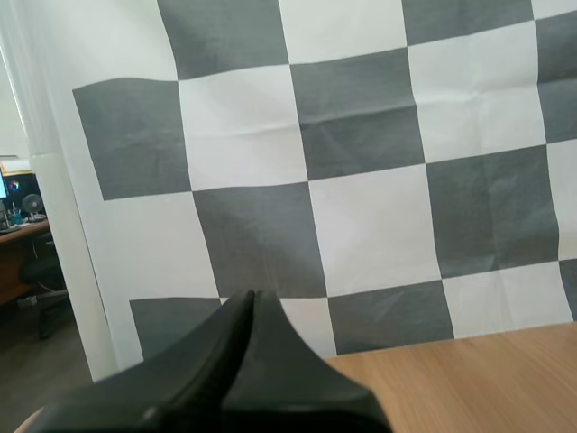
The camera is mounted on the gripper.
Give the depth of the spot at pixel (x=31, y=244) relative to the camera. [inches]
About 106.3 in.
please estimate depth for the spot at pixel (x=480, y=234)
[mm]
About 464 mm.
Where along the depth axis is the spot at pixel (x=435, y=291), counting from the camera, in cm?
About 46.8 cm.
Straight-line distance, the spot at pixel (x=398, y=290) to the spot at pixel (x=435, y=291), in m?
About 0.049 m.
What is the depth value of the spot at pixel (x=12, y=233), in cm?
About 258.7 cm.
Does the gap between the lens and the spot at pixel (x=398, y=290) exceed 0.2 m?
Yes.
